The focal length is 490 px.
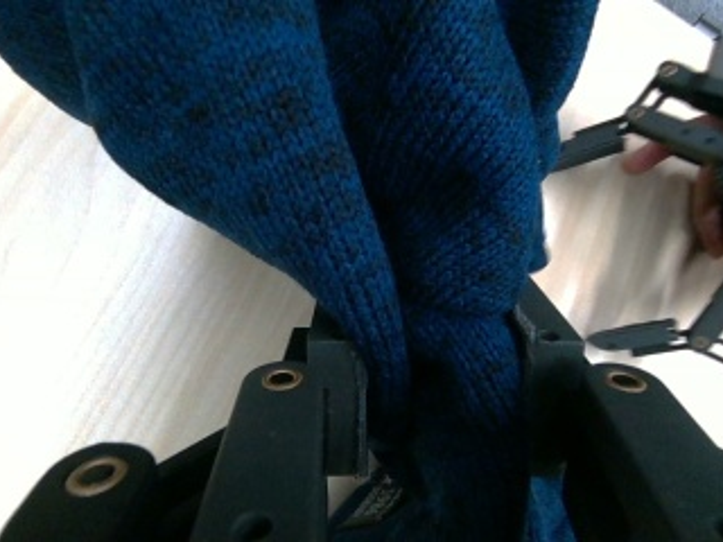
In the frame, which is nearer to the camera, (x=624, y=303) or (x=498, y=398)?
(x=498, y=398)

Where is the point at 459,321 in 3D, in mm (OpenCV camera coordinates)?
(15, 8, 75)

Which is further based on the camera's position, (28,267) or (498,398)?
(28,267)

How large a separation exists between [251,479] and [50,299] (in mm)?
182

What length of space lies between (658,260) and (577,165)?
7.2 cm

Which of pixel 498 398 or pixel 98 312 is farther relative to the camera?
pixel 98 312

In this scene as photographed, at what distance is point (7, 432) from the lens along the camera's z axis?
0.187 m

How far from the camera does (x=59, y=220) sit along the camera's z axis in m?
0.203

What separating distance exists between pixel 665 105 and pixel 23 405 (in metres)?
0.362

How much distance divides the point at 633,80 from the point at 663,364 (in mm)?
169

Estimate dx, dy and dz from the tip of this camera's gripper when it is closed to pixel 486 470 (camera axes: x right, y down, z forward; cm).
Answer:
(0.5, 2.3, -4.0)

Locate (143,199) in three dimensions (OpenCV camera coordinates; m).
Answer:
(-0.093, -0.030, 0.212)

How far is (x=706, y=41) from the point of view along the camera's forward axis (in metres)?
0.309

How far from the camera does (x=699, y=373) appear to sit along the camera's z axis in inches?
10.41

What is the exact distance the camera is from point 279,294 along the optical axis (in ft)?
0.715

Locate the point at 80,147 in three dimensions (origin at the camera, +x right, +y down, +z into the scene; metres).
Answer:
(-0.118, -0.052, 0.210)

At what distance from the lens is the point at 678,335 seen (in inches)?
8.62

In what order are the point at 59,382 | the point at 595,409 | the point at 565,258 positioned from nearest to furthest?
the point at 595,409, the point at 59,382, the point at 565,258

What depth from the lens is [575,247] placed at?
260mm

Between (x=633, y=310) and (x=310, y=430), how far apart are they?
0.837ft

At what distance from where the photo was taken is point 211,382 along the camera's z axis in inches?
8.11

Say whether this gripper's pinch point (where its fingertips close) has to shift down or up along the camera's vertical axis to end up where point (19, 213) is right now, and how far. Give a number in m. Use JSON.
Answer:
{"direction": "up", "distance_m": 0.031}

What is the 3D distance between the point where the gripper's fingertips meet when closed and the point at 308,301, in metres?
0.113

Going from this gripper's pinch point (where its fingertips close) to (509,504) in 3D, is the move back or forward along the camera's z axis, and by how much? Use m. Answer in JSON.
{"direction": "back", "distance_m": 0.039}

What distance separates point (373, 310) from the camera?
7.2 centimetres

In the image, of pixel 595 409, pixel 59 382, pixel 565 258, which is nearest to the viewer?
pixel 595 409

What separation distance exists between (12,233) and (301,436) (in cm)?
19.4
